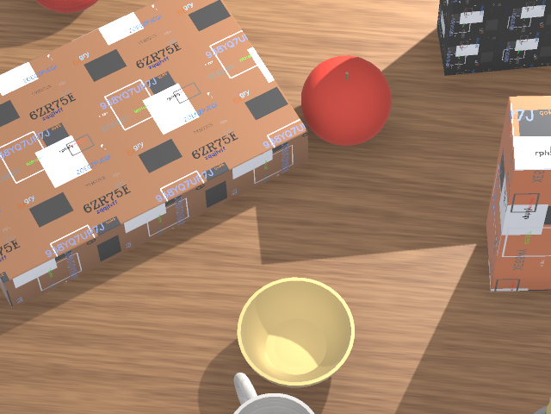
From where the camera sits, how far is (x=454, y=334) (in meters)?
1.68

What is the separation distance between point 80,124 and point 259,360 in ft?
0.88

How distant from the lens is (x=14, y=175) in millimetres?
1694

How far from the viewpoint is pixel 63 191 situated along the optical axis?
1686 mm

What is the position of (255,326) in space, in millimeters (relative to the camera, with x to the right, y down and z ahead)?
(-18, 103, 1669)

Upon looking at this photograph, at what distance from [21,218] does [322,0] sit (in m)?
0.38

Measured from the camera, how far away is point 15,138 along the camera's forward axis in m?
1.71

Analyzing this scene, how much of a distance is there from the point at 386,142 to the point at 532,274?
0.643 feet

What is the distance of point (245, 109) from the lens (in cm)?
172.1

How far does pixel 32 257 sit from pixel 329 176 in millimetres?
285

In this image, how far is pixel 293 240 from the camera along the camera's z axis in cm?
172.4

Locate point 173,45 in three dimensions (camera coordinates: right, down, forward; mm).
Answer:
(-93, -147, 1752)

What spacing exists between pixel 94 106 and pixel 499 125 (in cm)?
37.3

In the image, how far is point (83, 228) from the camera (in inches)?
65.70

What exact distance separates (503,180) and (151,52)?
1.199 feet

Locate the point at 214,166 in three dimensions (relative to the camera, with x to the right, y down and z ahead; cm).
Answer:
(-5.3, -3.6, 169.5)

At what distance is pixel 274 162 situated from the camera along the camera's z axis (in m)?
1.73

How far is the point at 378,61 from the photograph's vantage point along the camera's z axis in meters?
1.81
